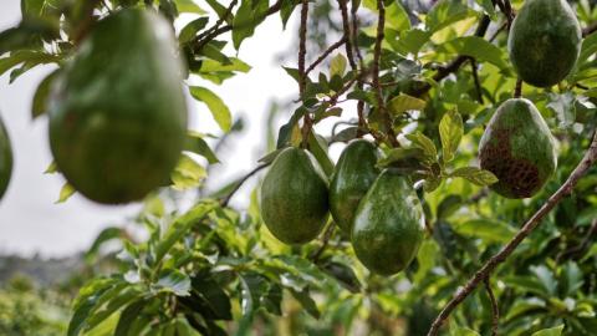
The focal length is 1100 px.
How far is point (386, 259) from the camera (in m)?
1.062
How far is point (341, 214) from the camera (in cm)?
111.7
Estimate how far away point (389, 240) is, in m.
1.058
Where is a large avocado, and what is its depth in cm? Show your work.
Pixel: (120, 108)
Edges: (102, 200), (137, 9)
Size in the image = sqrt((137 - 102)^2 + (200 - 9)^2) = 194 px
Real size ≈ 13.8 cm
Distance from the camera = focal length * real size / size in the image = 1100 * 13.8 / 194 = 78.2 cm
